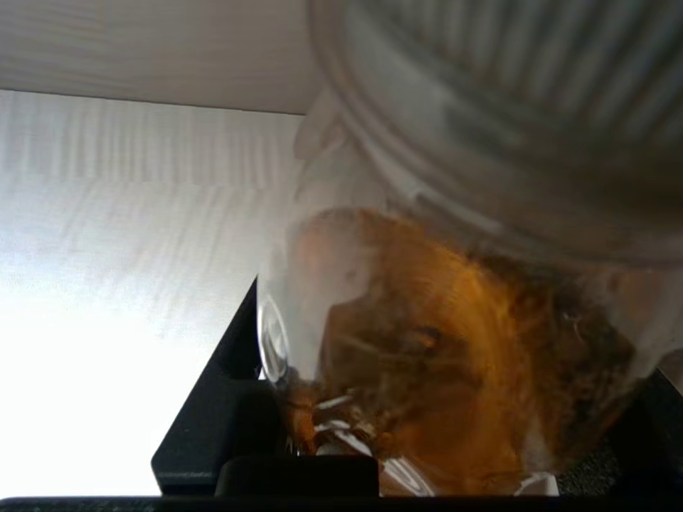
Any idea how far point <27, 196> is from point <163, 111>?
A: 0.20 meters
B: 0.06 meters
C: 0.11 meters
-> C
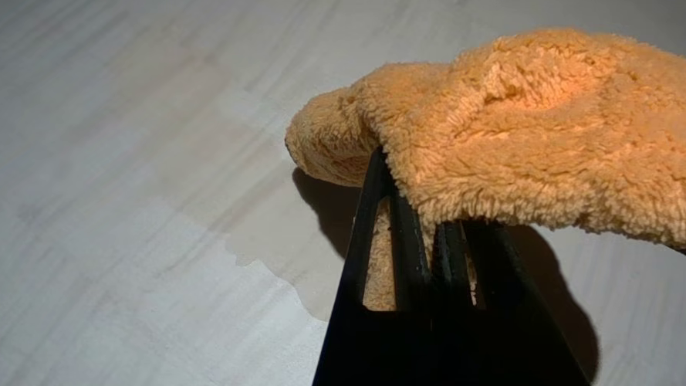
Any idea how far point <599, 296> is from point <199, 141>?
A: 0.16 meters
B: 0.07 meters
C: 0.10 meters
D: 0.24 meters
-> D
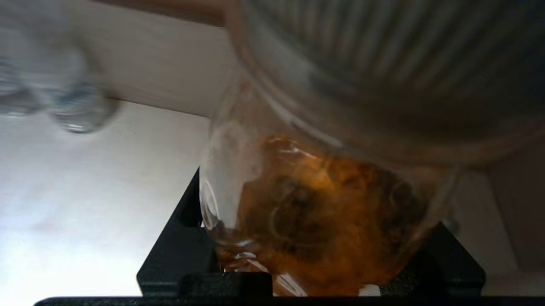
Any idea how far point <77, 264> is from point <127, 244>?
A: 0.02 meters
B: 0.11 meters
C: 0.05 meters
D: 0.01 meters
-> C
